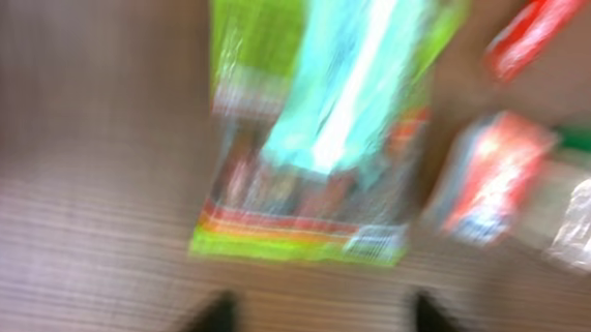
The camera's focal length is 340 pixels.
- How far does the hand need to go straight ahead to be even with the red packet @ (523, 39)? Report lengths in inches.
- It's 6.3 inches.
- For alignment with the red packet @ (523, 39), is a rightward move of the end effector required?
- Yes.
